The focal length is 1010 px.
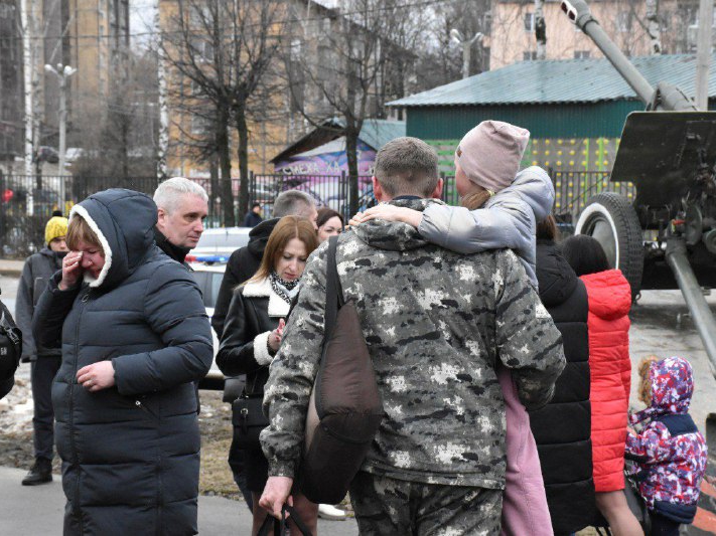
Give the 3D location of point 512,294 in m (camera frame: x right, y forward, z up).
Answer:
(0.42, 2.77, -0.07)

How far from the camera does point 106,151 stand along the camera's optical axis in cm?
4234

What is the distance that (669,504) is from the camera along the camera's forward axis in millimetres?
4403

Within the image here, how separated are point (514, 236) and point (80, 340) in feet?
5.15

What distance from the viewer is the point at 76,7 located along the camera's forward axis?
5806 centimetres

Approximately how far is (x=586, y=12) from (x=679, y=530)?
8412mm

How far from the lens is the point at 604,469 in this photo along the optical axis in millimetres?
4184

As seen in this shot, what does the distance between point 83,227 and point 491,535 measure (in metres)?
1.77

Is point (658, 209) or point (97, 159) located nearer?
point (658, 209)

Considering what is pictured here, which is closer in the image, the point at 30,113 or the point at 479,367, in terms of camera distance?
the point at 479,367

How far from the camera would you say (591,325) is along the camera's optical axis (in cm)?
416

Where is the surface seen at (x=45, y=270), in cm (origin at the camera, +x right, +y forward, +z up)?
(-203, 661, -1)

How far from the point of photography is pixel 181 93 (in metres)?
31.9

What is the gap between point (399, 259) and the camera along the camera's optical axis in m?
2.75

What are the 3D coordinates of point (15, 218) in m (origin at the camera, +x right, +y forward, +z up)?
(-9.47, 28.06, 1.36)

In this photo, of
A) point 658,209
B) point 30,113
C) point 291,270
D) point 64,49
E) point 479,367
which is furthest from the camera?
point 64,49

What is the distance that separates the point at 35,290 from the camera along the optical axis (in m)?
6.40

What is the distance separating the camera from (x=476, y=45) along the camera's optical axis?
4760cm

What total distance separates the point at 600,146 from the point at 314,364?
70.9ft

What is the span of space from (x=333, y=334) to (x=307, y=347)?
0.10m

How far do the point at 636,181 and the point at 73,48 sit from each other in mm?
61123

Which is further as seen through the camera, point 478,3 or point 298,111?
point 478,3

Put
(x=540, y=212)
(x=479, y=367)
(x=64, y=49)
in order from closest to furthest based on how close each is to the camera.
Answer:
(x=479, y=367), (x=540, y=212), (x=64, y=49)
